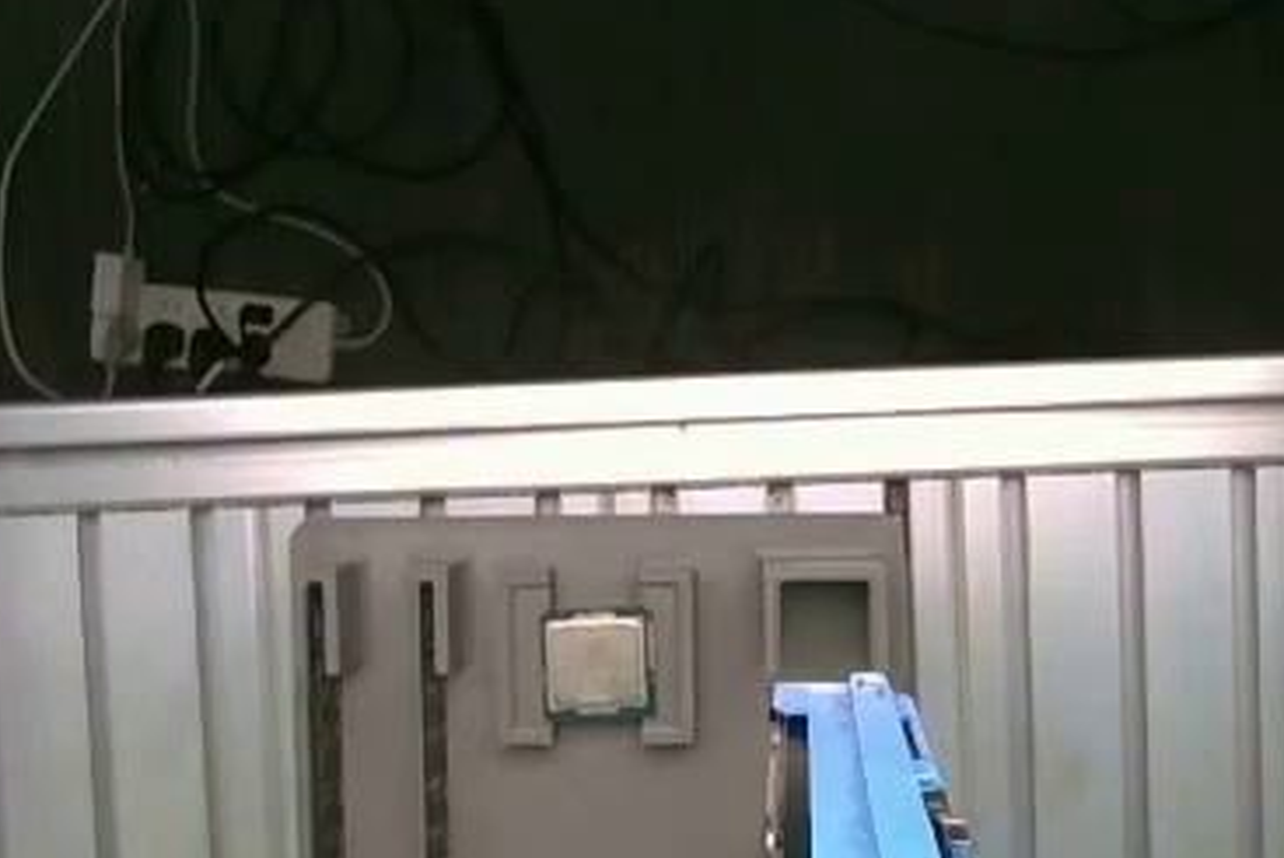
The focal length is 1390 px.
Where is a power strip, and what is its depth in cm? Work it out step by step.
Pixel: (148, 327)
Endpoints: (93, 308), (336, 337)
Size in pixels = √((336 - 93)² + (337 - 308)²) = 245 px
Real size ≈ 22.6 cm
Depth = focal length × real size / size in pixels = 1390 × 22.6 / 245 = 128.2 cm
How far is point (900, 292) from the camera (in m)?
1.306
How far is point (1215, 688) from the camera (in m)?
0.479
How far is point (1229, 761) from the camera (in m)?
0.479
